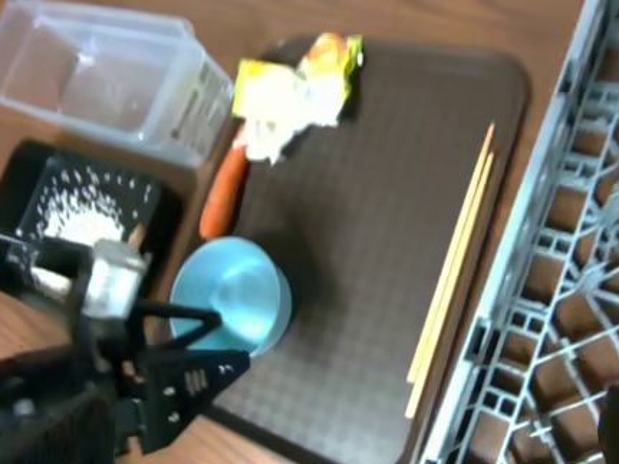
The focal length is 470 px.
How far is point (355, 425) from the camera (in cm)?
41.0
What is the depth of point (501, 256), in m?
0.30
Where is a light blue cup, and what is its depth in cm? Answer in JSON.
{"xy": [231, 280], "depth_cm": 45.6}
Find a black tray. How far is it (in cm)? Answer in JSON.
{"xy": [349, 210], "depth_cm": 45.7}
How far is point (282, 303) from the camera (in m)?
0.42
